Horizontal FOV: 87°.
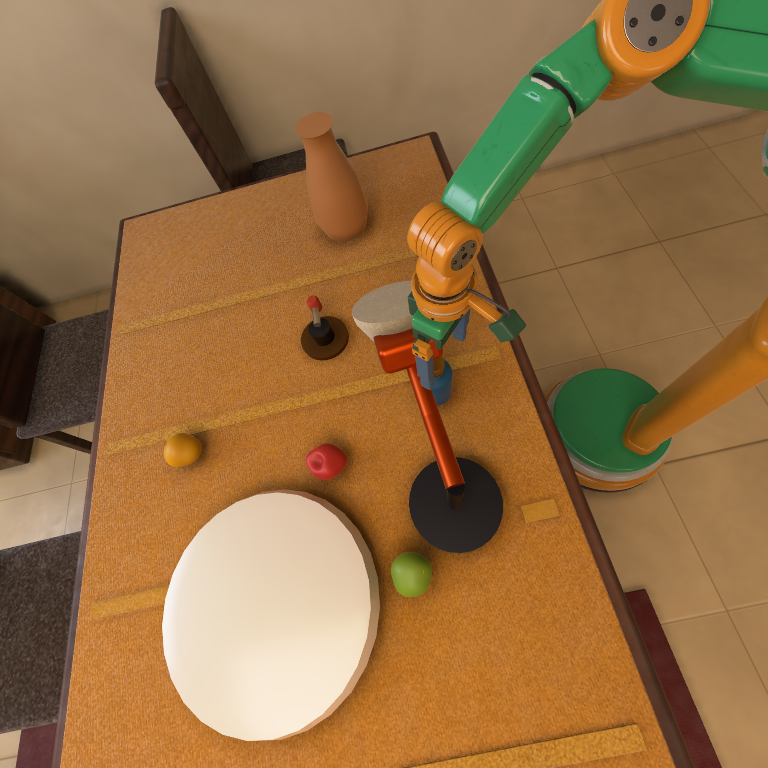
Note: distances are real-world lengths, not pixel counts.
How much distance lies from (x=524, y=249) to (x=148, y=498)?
174.9 cm

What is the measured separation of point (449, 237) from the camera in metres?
0.35

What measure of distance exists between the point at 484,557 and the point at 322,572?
0.28 metres

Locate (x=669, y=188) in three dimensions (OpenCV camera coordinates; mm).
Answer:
(1320, -904, 1877)

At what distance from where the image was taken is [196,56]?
1329mm

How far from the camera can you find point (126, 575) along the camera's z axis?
30.75 inches

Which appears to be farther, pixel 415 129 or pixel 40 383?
pixel 415 129

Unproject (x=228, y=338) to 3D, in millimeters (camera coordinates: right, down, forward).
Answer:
(-374, -109, 976)

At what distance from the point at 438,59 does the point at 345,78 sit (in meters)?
0.35

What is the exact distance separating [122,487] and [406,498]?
0.60 metres

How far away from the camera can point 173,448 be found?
2.637ft

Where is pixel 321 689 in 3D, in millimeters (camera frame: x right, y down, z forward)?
(-94, 459, 611)

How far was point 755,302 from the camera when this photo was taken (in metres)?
1.59

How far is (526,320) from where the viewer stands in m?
1.71

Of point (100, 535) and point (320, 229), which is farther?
point (320, 229)

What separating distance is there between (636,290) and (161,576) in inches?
74.56

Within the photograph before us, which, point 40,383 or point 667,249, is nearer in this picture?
point 40,383

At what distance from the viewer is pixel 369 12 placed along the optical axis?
134.8cm

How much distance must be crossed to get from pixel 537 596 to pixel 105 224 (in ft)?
7.22

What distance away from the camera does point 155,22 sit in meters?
1.27

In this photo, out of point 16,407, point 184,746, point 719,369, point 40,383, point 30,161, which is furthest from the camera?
point 30,161

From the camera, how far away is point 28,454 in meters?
1.80

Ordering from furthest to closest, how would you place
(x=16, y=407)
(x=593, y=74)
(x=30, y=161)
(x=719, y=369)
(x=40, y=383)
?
(x=30, y=161) > (x=40, y=383) > (x=16, y=407) > (x=719, y=369) > (x=593, y=74)
